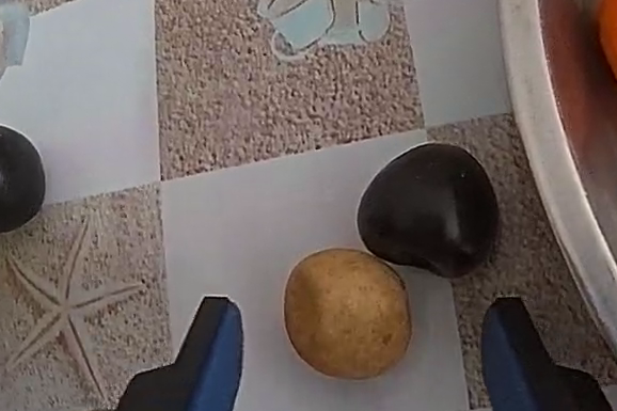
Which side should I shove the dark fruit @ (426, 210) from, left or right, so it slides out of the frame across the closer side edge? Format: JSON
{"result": "left"}
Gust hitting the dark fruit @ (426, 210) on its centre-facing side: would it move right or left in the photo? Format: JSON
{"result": "right"}
